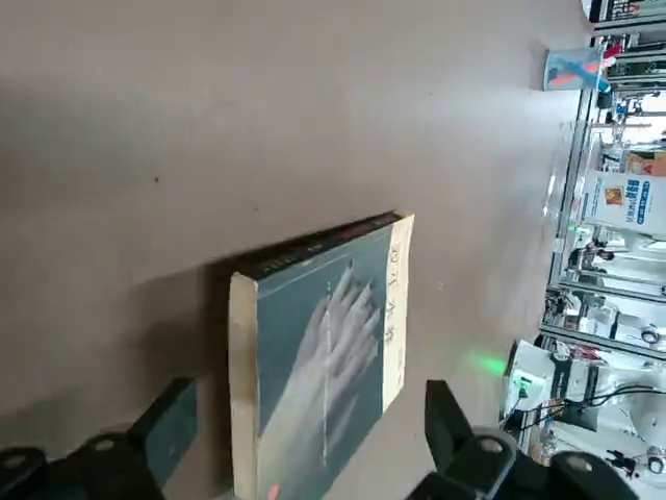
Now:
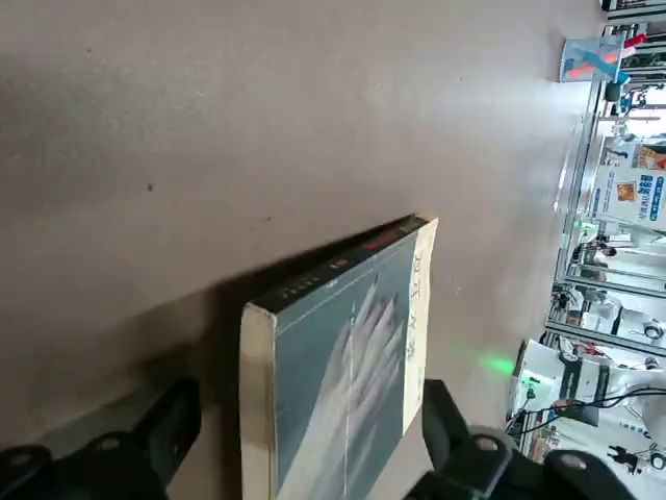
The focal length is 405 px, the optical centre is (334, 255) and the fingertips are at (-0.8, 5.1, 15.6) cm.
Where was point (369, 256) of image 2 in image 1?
[344, 243]
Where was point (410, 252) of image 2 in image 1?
[386, 243]
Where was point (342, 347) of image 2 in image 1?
[319, 319]
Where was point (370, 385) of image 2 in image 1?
[349, 359]
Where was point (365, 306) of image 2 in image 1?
[341, 286]
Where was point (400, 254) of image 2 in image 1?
[375, 244]
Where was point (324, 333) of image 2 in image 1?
[301, 304]
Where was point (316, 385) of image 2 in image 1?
[294, 348]
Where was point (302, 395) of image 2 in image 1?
[281, 355]
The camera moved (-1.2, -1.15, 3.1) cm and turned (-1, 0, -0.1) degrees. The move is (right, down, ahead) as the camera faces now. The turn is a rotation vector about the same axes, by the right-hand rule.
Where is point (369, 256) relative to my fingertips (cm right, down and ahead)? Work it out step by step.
In image 1: (344, 243)
Lens distortion: small
Without the rotation = (344, 243) rotated by (1, 0, 0.1) degrees = (344, 236)
Shift in x = 344 - 369 = -25 px
Pixels from centre = 344 - 334 = 10 px
Depth = (focal length * move right - pixels from centre * move ahead) / shift = (405 * (-1.2) - 10 * 3.1) / (-25) = (-486 - 31) / (-25) = -517 / (-25) = 20.7 cm
Right of the camera = (x - centre x) * depth / focal length = (369 - 334) * 20.7 / 405 = 1.8 cm
Down from the camera = (y - centre y) * depth / focal length = (256 - 255) * 20.7 / 405 = 0.1 cm
From the fingertips = (right, down, depth) - fingertips = (1.8, 0.1, 20.7) - (-0.8, 5.1, 15.6) = (2.6, -5.0, 5.1) cm
Between the fingers? no
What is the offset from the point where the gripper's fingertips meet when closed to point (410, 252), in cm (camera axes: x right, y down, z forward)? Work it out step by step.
In image 1: (386, 243)
Lens distortion: small
Without the rotation = (386, 243) rotated by (1, 0, 0.1) degrees = (386, 236)
Shift in x = 386 - 410 = -24 px
Pixels from centre = 386 - 334 = 52 px
Depth = (focal length * move right - pixels from centre * move ahead) / shift = (405 * (-1.2) - 52 * 3.1) / (-24) = (-486 - 161.2) / (-24) = -647.2 / (-24) = 27.0 cm
Right of the camera = (x - centre x) * depth / focal length = (410 - 334) * 27.0 / 405 = 5.1 cm
Down from the camera = (y - centre y) * depth / focal length = (252 - 255) * 27.0 / 405 = -0.2 cm
From the fingertips = (right, down, depth) - fingertips = (5.1, -0.2, 27.0) - (-0.8, 5.1, 15.6) = (5.9, -5.3, 11.4) cm
Between the fingers? no
